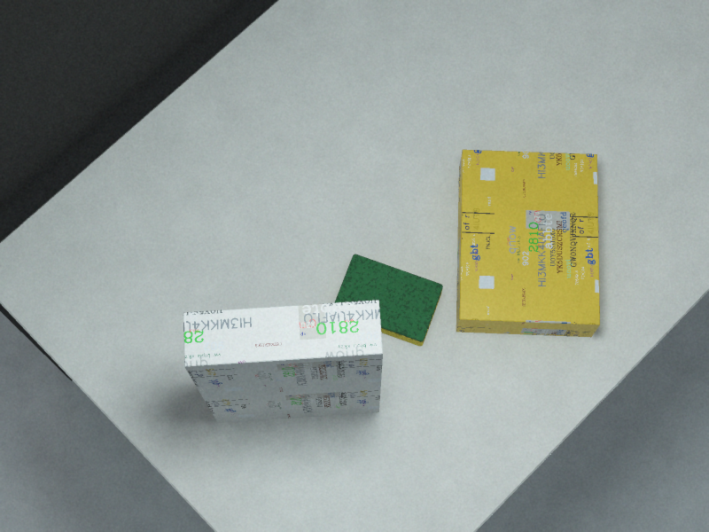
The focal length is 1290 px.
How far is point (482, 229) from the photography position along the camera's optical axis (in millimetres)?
1523

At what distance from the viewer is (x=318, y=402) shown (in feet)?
4.728

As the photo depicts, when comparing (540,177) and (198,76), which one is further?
(198,76)

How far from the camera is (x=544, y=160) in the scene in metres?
1.548

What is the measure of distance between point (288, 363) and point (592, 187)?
489mm

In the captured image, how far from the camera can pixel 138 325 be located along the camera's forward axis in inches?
61.11

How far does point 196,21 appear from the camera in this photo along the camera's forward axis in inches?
63.52

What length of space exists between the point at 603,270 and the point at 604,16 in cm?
34.5

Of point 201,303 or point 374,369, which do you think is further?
point 201,303

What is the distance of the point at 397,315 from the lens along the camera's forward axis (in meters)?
1.523

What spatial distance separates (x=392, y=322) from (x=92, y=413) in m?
0.884

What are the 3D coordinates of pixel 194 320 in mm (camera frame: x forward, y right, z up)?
(1245, -154, -53)

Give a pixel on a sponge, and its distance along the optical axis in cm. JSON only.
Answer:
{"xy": [396, 297], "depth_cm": 153.0}

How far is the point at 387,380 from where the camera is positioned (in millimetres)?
1530

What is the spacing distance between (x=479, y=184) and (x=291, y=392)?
35.7 centimetres

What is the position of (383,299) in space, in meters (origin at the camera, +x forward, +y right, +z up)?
(1.529, 0.034, -0.039)

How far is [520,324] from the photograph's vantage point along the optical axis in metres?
1.503
